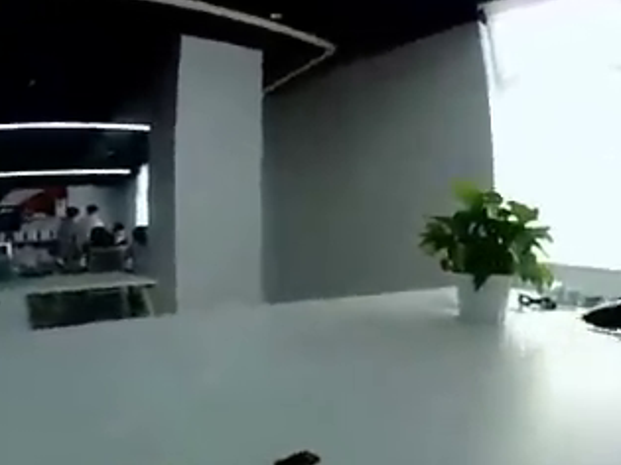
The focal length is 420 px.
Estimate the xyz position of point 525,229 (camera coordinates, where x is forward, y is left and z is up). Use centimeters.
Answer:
(95.3, -53.7, 2.6)

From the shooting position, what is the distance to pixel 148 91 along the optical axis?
3.414 metres

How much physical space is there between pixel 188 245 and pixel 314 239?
1064 millimetres

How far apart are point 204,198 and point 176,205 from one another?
0.225 meters

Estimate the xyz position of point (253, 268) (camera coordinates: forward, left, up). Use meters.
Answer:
(3.250, 0.447, -0.283)

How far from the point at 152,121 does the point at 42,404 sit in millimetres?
3193

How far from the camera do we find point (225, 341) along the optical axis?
2.581 feet

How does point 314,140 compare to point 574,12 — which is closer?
point 574,12

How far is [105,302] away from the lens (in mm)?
2470

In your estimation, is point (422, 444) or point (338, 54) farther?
point (338, 54)

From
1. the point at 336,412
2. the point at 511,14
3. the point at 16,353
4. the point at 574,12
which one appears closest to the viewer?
the point at 336,412

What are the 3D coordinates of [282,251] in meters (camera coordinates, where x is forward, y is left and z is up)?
(3.751, 0.247, -0.168)

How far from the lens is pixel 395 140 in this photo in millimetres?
2926

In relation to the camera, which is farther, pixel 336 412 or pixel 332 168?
pixel 332 168

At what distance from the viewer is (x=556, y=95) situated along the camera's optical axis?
211.1 centimetres

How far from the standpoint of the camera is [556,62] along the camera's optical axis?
2080 mm

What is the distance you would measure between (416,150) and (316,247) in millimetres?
1183

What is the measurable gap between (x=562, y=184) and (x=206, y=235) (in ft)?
7.971

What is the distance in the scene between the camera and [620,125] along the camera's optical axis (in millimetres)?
1815

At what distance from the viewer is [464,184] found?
1.130 metres

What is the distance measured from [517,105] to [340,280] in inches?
73.65

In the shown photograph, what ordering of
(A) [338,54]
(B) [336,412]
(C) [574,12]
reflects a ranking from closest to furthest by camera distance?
(B) [336,412] → (C) [574,12] → (A) [338,54]

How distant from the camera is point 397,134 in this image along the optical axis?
2.910 m
